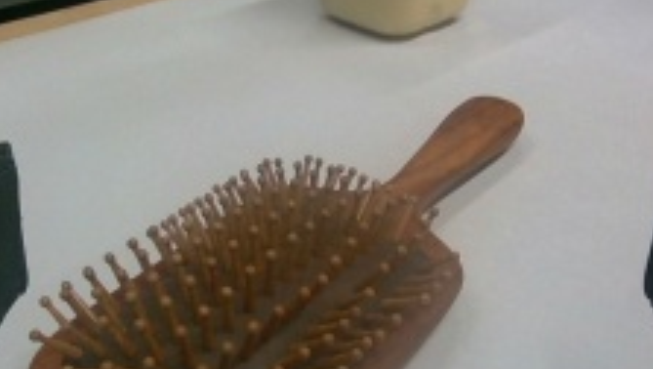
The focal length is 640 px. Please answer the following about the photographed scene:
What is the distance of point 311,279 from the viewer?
0.18m

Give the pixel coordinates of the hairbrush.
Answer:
(270,308)

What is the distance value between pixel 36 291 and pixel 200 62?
19.9 centimetres

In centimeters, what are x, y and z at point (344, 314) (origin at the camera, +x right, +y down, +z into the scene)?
(0.4, 3.4, 17.1)

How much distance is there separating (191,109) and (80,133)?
0.190 feet

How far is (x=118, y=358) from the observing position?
0.15 metres

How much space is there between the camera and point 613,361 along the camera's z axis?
0.661 feet

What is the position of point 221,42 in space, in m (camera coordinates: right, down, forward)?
(-0.070, -0.093, 0.406)

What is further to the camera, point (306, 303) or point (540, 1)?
point (540, 1)

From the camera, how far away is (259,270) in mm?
178

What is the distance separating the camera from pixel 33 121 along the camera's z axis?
1.038ft

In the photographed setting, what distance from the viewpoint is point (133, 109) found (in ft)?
1.08

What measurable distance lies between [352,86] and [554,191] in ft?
0.42

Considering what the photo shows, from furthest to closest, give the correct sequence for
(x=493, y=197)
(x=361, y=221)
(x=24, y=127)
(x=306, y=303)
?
(x=24, y=127)
(x=493, y=197)
(x=361, y=221)
(x=306, y=303)

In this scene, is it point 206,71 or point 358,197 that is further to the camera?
point 206,71

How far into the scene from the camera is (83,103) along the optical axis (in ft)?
1.10

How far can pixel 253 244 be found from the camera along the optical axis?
186 millimetres

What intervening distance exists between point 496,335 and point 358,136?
0.13 metres
